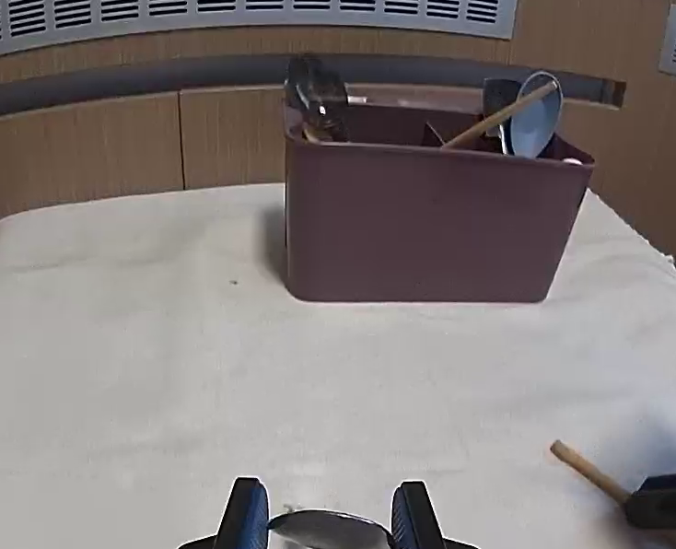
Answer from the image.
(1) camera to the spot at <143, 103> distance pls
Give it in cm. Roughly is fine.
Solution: It's 43 centimetres away.
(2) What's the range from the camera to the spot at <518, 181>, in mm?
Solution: The depth is 312 millimetres.
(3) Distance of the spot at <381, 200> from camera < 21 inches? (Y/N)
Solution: Y
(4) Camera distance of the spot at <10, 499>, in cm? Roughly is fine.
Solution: It's about 21 centimetres away.
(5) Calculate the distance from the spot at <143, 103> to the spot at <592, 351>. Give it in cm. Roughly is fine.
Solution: That's roughly 38 centimetres.
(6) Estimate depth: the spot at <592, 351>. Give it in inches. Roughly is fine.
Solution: 13 inches, roughly.
